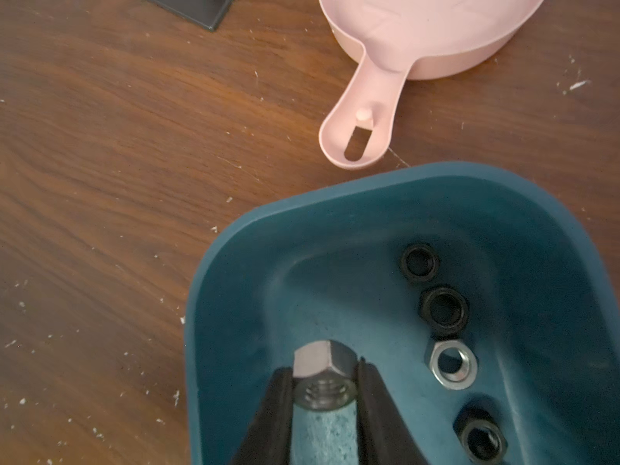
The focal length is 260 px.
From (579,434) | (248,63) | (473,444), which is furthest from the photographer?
(248,63)

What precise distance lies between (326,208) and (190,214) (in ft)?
0.449

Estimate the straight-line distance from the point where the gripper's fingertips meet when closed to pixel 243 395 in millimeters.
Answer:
71

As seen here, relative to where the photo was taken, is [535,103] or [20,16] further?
[20,16]

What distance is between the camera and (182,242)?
0.208 metres

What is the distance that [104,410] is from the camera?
0.657 feet

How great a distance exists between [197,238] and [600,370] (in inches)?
8.98

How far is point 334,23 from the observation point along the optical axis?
0.192 m

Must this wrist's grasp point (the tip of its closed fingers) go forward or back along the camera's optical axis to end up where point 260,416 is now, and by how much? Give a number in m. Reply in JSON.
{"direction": "back", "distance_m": 0.027}

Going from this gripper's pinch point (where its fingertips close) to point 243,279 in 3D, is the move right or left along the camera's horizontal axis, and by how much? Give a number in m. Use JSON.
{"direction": "left", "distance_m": 0.045}

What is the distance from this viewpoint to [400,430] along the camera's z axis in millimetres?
63

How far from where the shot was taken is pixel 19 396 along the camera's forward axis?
0.728 feet

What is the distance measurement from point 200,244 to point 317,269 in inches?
3.76

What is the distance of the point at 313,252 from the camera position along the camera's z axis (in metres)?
0.177

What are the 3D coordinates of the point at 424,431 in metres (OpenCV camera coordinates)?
(0.065, 0.106, 0.147)

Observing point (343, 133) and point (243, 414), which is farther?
point (343, 133)

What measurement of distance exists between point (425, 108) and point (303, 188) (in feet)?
0.320

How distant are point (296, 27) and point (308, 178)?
0.123 meters

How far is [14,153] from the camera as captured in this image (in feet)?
0.891

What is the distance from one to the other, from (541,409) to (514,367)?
0.75 inches

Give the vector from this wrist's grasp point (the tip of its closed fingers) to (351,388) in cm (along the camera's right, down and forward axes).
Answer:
(0.7, -0.3, -0.6)

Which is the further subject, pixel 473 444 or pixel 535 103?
pixel 535 103

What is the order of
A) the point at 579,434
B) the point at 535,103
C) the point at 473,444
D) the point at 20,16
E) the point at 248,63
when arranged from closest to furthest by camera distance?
the point at 579,434 → the point at 473,444 → the point at 535,103 → the point at 248,63 → the point at 20,16

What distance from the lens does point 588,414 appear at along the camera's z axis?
0.101 m

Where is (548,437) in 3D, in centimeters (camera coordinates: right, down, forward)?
(11.6, 9.4, 12.4)

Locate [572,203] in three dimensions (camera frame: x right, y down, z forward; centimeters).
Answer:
(15.2, -1.6, 14.8)

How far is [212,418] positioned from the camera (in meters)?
0.119
